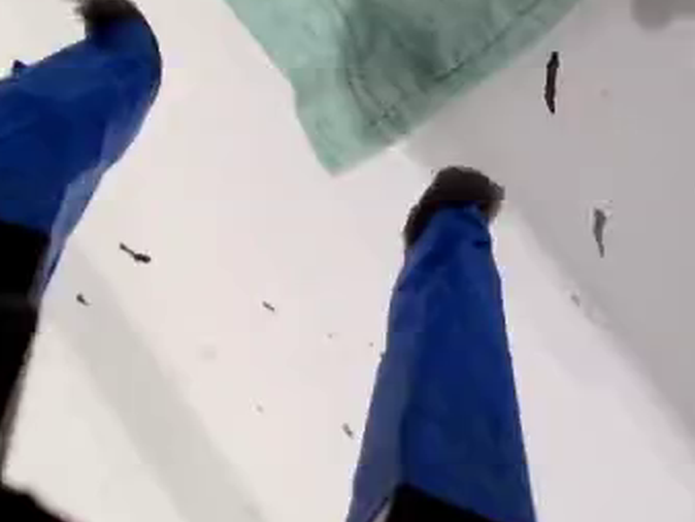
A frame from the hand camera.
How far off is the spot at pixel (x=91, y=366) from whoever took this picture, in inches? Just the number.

12.3

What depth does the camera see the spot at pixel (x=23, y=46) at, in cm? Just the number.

27.0

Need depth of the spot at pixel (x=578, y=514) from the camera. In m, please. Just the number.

0.224

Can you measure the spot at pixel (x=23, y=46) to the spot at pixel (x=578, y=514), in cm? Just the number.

18.2

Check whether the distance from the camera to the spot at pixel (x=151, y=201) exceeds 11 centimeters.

yep

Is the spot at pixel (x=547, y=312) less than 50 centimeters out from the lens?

yep

